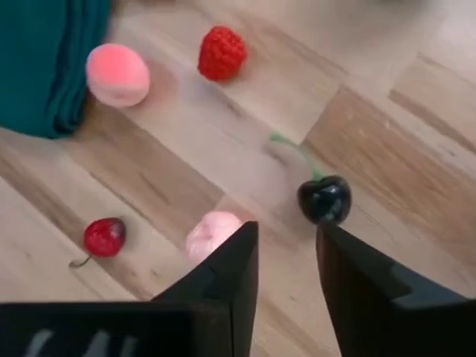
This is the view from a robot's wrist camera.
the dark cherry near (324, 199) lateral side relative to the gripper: right
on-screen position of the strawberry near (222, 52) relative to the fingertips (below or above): above
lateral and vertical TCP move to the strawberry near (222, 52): 29 mm to the left, 59 mm up
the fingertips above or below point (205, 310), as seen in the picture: above
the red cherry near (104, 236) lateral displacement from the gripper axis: 99 mm to the left
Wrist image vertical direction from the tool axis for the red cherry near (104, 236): down
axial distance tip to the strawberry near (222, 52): 71 mm
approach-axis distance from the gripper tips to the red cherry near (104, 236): 62 mm
